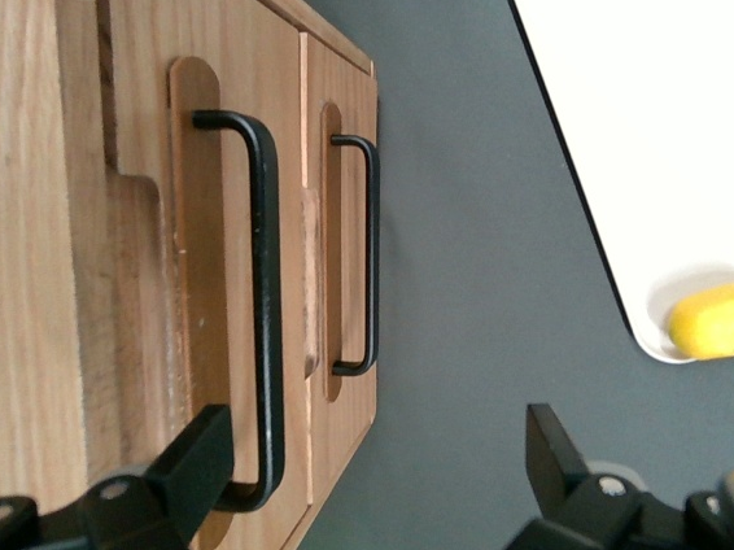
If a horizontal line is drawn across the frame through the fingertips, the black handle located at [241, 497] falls below it.
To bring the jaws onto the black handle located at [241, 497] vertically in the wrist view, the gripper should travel 6.3 cm down.
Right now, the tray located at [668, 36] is 39.6 cm from the gripper tips.
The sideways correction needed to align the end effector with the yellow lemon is 25.4 cm to the right.
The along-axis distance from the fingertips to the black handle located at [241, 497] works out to 5.0 cm.
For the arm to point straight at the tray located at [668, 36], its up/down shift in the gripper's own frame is 18.6 cm up.
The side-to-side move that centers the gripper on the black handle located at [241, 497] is 6.1 cm to the left.
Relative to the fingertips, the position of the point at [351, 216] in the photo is higher.
